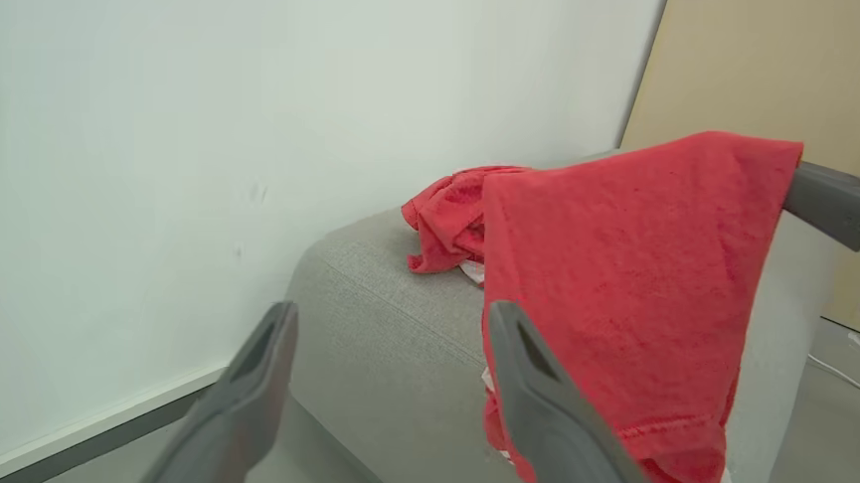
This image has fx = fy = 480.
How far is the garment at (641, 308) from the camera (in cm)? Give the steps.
Physical span: about 13.4 cm
Endpoints: (486, 271), (744, 334)
Apparent span = sqrt((744 - 486)^2 + (334 - 271)^2) = 266 px
Depth = focal length * physical span / apparent span = 480 * 13.4 / 266 = 24.2 cm
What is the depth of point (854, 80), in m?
1.057
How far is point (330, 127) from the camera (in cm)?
72.1
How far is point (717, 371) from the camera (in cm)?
24.3
